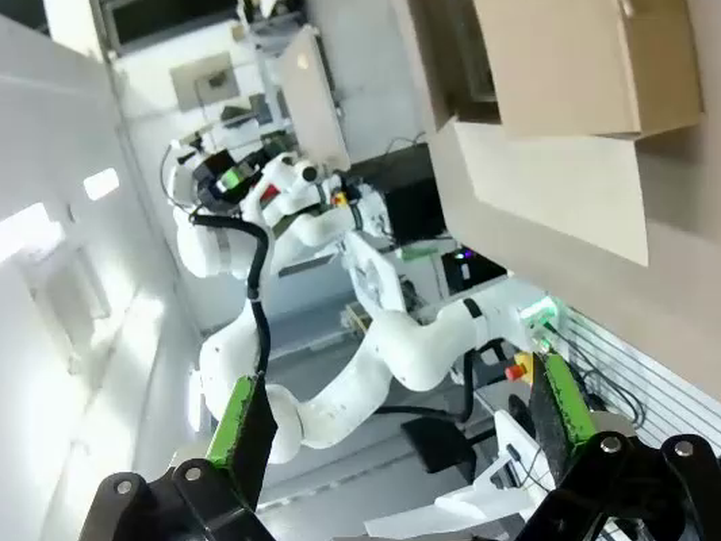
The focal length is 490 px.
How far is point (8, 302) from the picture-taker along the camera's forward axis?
2054 millimetres

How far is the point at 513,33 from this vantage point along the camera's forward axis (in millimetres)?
431

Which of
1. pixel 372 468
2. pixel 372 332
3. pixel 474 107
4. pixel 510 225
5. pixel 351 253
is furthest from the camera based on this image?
pixel 372 468

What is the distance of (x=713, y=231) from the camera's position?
409 mm

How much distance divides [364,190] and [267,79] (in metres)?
4.163

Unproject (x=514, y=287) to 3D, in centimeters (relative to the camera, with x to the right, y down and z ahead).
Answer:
(33.5, 3.7, 103.7)

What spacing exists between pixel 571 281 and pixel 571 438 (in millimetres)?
670

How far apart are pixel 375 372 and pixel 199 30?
595.2cm

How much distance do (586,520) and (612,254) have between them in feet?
1.971

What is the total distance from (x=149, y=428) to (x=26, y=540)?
1.917 meters

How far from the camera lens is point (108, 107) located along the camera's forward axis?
5.135 metres

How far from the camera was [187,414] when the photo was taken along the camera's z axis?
4.378m

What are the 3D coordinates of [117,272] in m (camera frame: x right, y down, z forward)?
(-2.117, 0.021, 3.939)

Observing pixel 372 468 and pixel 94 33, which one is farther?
pixel 94 33

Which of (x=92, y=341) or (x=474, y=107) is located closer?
(x=474, y=107)

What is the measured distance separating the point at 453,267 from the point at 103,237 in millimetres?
3083

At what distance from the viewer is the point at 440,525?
1.096 m

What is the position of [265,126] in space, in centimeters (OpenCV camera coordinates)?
(-121.7, -183.3, 604.8)

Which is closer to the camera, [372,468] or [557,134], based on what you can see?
[557,134]

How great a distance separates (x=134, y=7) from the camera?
206.38 inches

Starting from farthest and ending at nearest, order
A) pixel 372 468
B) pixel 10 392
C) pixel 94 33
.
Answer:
pixel 94 33 → pixel 372 468 → pixel 10 392

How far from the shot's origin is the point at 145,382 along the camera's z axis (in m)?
3.650

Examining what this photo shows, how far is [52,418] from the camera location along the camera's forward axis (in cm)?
208.6
